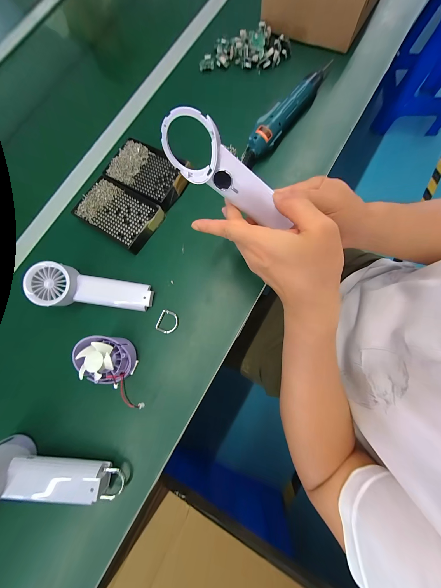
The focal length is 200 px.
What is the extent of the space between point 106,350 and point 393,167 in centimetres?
199.9

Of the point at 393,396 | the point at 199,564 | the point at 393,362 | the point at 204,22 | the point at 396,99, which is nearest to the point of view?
the point at 393,396

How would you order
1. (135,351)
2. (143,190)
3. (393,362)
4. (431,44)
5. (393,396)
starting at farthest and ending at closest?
1. (431,44)
2. (143,190)
3. (135,351)
4. (393,362)
5. (393,396)

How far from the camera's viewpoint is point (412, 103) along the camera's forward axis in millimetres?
1125

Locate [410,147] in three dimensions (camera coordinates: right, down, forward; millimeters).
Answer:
(1222, -945, 1272)

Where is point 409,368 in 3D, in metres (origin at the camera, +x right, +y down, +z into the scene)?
(0.207, 0.082, 0.216)

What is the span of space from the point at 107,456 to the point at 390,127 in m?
1.938

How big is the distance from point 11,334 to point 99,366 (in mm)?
360

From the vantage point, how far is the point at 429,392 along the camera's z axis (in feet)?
0.597

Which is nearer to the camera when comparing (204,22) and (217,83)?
(217,83)

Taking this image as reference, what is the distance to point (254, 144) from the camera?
328mm

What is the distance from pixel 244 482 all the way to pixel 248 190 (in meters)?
1.058

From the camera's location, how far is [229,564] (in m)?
0.418

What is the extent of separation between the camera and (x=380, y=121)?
1.216 meters

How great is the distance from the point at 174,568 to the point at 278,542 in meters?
0.512

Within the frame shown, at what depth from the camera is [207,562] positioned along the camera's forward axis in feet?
1.312

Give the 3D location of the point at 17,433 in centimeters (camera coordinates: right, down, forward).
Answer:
(-28.9, 19.9, 28.2)

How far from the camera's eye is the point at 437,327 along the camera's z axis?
0.216 metres

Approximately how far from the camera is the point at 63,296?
11.19 inches

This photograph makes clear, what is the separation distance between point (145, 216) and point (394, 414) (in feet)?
1.367

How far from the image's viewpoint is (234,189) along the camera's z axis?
22.0 centimetres

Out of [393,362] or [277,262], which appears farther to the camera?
[393,362]

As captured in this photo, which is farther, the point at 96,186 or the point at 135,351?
the point at 96,186
